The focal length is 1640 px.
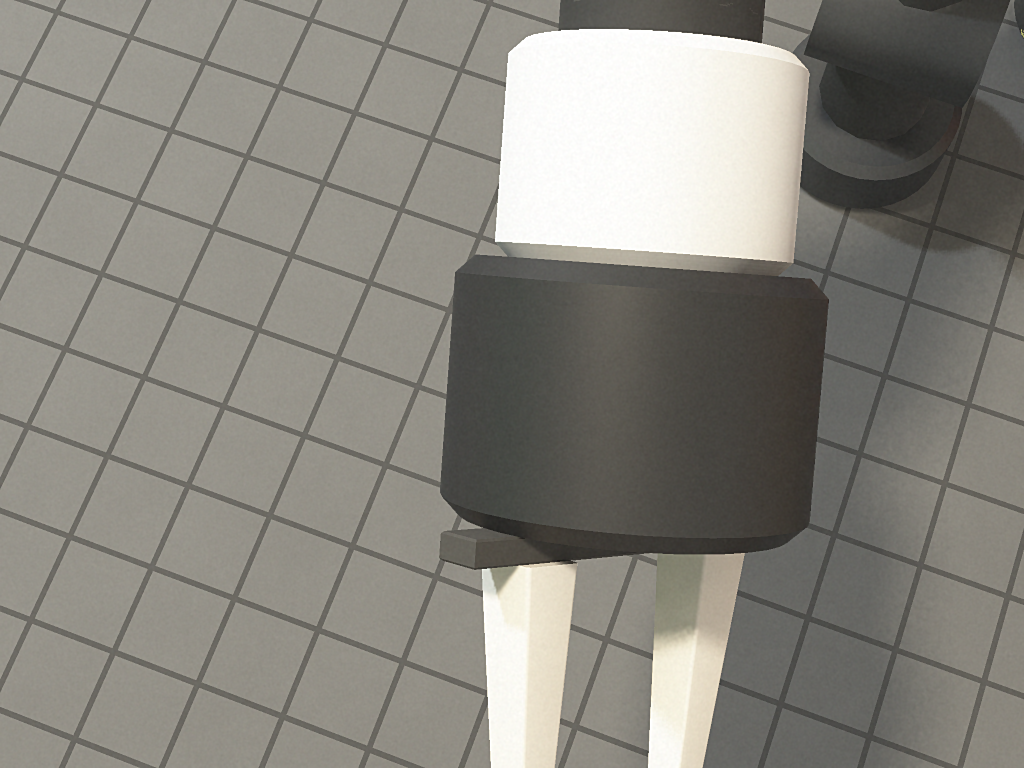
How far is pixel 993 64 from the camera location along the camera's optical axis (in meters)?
0.698

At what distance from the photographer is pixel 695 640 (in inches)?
14.37

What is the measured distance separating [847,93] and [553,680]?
35.7 centimetres

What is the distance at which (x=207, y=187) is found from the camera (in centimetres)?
67.9

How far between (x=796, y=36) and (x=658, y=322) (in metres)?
0.424

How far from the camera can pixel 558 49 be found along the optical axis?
1.063 feet

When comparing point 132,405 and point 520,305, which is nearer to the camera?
point 520,305

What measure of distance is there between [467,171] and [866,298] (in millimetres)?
171

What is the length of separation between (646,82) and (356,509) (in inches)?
13.71

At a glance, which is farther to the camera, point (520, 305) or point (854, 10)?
point (854, 10)

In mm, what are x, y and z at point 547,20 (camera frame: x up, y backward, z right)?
(156, -704, 15)

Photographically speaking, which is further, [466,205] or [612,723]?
[466,205]

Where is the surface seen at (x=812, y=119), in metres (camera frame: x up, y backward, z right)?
(0.105, -0.651, 0.119)

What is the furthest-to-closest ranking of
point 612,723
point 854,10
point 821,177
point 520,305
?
point 821,177 > point 612,723 > point 854,10 > point 520,305

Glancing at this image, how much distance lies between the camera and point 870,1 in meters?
0.569

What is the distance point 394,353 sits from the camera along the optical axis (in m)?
0.656

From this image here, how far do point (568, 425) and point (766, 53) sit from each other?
8.3 cm

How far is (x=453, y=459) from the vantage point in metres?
0.338

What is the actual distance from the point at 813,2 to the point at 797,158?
1.298ft

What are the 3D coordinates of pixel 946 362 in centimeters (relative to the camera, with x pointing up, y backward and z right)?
(0.9, -65.6, 17.3)

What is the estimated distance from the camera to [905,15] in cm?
56.8

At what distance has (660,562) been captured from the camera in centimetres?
37.2

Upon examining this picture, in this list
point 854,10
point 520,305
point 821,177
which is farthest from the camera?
point 821,177
